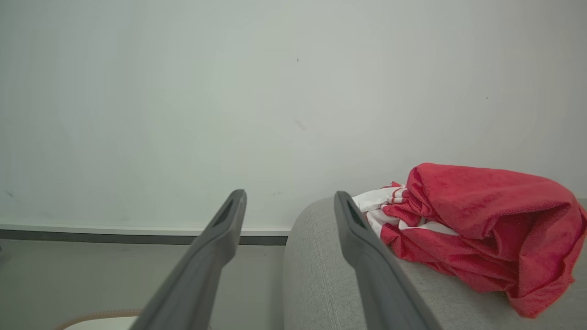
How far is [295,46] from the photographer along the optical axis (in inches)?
21.11

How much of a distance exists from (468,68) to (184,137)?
2.619 ft

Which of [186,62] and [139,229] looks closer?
[186,62]

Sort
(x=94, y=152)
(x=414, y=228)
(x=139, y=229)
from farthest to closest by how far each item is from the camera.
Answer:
(x=139, y=229)
(x=94, y=152)
(x=414, y=228)

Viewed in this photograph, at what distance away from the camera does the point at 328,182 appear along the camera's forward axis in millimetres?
708

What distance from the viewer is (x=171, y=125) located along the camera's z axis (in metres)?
0.60

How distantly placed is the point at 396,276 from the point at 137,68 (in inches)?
27.38

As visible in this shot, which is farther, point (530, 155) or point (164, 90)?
point (530, 155)

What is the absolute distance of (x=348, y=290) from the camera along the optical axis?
0.27m

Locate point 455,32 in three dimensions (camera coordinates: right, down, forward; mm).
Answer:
(414, -380, 538)

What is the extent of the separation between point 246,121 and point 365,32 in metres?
0.37

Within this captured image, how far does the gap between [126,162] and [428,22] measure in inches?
34.93

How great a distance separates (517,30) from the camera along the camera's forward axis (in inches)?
21.20

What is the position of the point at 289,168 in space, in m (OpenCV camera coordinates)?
(-0.010, -0.044, 0.678)

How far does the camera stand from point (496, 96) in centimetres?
61.4

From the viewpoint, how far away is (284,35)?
0.53 m

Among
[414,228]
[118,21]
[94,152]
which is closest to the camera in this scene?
[414,228]

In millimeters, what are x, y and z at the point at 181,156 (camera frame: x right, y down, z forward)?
(-319, -77, 640)

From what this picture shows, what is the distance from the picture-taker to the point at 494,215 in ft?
0.62

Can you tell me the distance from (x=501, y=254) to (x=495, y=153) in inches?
27.34

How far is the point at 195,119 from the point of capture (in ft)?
1.96

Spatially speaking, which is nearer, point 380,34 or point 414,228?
point 414,228

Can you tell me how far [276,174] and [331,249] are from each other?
387 mm
